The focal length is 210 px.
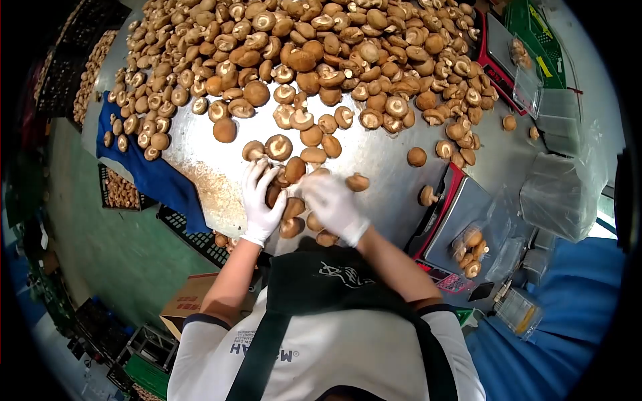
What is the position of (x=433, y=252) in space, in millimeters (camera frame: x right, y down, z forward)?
(266, 119, 409)

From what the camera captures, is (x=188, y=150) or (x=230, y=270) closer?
(x=230, y=270)

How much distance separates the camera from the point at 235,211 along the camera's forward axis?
467 millimetres

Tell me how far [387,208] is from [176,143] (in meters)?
0.56

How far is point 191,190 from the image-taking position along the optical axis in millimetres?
443

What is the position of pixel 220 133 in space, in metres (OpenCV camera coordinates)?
(-0.207, -0.142, 0.385)

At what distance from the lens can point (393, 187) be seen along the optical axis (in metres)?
0.48

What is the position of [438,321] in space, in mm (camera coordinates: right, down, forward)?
(193, 192, 244)

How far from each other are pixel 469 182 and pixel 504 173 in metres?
0.27

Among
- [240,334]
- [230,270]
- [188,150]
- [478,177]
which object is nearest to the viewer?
[240,334]

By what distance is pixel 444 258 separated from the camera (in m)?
0.41

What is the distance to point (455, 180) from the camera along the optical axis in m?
0.41

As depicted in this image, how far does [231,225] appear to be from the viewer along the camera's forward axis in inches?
18.65

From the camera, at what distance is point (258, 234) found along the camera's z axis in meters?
0.39

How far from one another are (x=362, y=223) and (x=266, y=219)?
178 millimetres

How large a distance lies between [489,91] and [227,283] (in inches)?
32.37

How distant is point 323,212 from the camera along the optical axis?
1.155 feet

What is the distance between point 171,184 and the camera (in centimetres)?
43.4

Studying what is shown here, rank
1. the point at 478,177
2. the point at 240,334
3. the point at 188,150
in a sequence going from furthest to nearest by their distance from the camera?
the point at 478,177 > the point at 188,150 > the point at 240,334

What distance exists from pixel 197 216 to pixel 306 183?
310mm

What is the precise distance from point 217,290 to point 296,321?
0.22 meters

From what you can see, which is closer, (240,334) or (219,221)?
(240,334)
